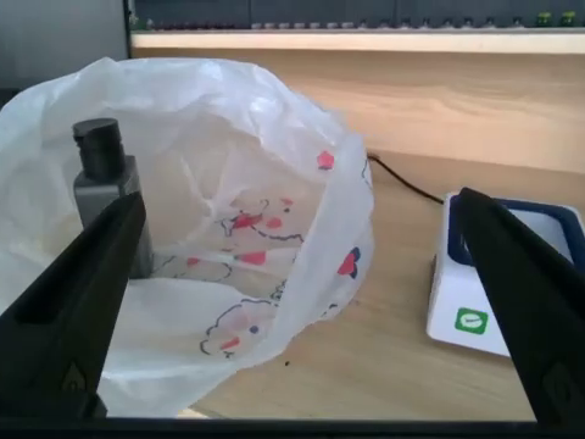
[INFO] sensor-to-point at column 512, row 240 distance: 0.100 metres
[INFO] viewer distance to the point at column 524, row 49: 0.398 metres
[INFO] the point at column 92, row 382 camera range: 0.080 metres
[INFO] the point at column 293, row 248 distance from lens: 0.371 metres
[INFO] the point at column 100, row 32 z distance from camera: 0.582 metres
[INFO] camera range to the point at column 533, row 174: 0.543 metres
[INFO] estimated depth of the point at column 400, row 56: 0.551 metres
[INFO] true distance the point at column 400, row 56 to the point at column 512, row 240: 0.513 metres
